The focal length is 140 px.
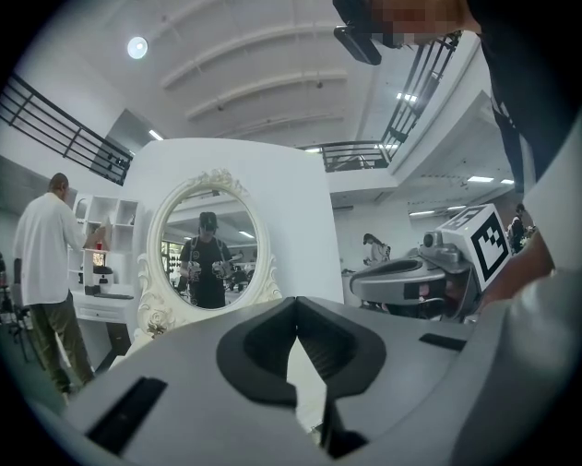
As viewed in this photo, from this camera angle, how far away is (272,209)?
106.1 cm

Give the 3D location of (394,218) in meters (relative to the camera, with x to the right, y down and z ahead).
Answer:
(3.059, -0.429, 3.564)

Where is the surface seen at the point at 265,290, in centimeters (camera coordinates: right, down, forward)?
(-12.6, 28.0, 64.7)

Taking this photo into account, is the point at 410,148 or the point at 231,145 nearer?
the point at 231,145

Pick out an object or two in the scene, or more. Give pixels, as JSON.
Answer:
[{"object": "oval mirror", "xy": [207, 259]}]

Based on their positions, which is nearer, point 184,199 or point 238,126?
point 184,199

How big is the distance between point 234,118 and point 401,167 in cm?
479.8

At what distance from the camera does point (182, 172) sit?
1.258 metres

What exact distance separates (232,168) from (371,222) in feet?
12.176

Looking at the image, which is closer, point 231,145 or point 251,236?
point 251,236

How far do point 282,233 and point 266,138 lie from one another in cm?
500.4

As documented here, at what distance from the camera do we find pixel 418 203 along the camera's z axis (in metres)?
3.588

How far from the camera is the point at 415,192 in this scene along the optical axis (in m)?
3.594

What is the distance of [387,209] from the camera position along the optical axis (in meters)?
3.626

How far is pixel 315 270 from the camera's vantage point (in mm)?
947

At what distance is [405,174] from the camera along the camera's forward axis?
6.669 ft

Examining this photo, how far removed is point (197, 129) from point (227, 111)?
1.227 m

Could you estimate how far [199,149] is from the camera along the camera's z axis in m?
1.318
